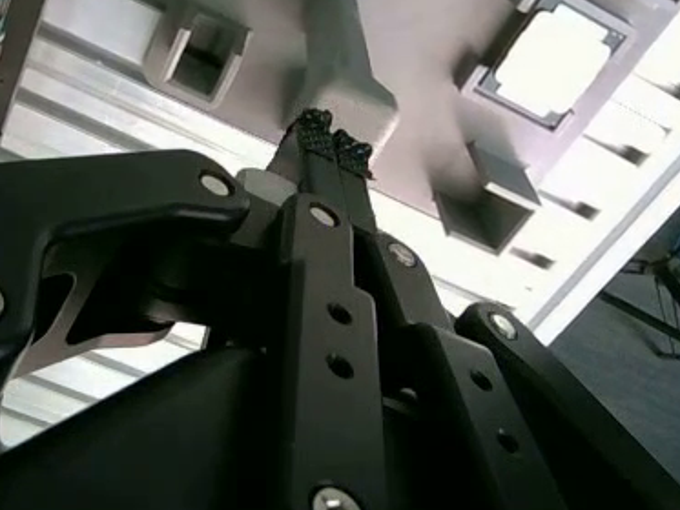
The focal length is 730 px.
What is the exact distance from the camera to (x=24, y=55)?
0.332 m

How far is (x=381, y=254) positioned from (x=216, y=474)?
62 millimetres

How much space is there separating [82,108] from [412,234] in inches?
7.80

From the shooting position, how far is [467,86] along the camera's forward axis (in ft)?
1.166

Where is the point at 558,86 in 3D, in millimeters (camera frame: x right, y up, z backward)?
(104, 81, -355)

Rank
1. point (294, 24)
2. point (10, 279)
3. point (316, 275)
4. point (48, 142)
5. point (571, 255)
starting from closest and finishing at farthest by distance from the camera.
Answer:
1. point (10, 279)
2. point (316, 275)
3. point (294, 24)
4. point (48, 142)
5. point (571, 255)

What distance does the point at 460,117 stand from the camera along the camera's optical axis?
379 mm

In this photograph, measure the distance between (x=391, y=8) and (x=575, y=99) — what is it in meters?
0.100

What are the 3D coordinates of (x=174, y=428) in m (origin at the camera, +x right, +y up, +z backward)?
(-0.017, -0.018, -0.073)

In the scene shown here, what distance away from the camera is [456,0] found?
1.128 ft

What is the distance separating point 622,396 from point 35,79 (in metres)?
1.612

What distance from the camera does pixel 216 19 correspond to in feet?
1.091

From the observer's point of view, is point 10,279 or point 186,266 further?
point 186,266

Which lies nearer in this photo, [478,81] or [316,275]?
[316,275]

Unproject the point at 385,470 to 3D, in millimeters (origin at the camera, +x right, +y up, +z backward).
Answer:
(4, -22, -74)

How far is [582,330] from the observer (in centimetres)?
159.8

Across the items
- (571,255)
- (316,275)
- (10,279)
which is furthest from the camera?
(571,255)

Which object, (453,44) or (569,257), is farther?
(569,257)

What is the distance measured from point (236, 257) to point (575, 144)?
0.328 metres

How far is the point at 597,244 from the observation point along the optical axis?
0.439 meters

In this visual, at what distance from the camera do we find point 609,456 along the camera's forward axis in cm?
10.2

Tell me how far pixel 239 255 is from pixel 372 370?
0.031 metres

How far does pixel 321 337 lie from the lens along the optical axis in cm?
8.8
